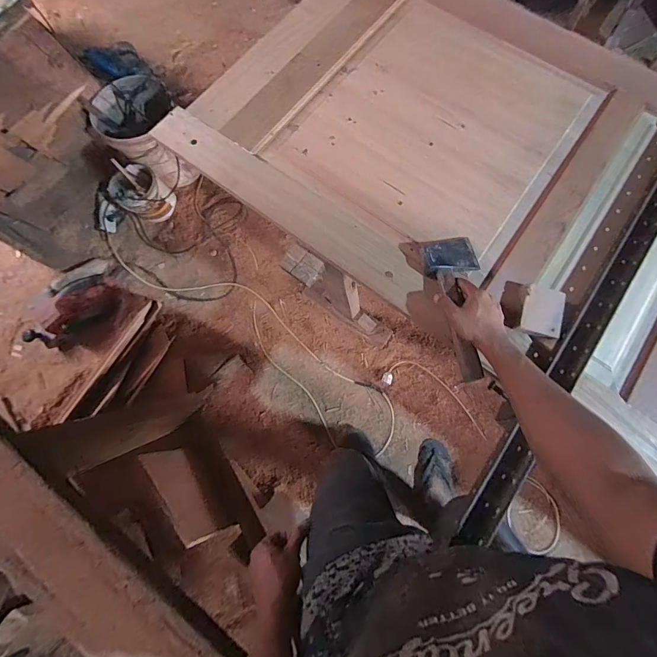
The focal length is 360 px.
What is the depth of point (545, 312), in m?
0.652
